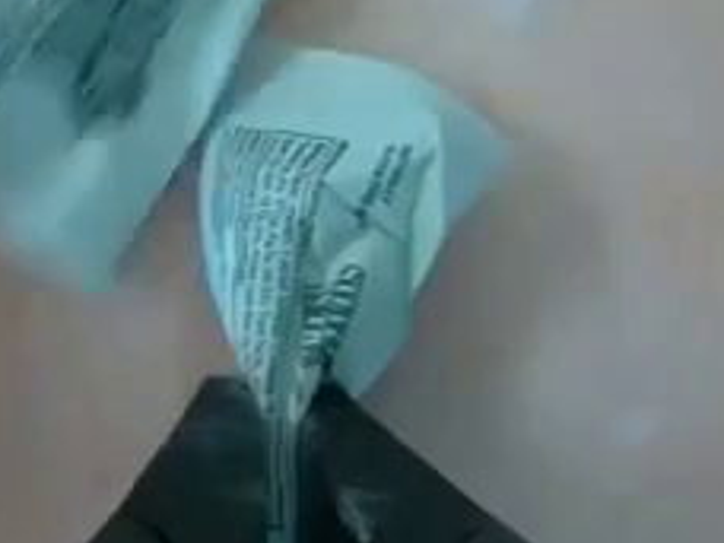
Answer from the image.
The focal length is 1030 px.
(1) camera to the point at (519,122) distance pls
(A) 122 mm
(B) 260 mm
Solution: (A)
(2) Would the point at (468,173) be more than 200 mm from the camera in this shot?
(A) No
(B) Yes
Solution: (A)
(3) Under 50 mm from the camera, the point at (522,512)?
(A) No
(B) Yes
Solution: (A)
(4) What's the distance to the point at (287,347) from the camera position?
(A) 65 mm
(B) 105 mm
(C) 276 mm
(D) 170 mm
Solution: (B)
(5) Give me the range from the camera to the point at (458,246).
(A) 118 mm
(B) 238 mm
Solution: (A)
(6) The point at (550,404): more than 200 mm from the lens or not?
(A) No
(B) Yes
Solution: (A)
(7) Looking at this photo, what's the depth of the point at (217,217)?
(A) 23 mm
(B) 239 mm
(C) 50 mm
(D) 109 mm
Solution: (D)
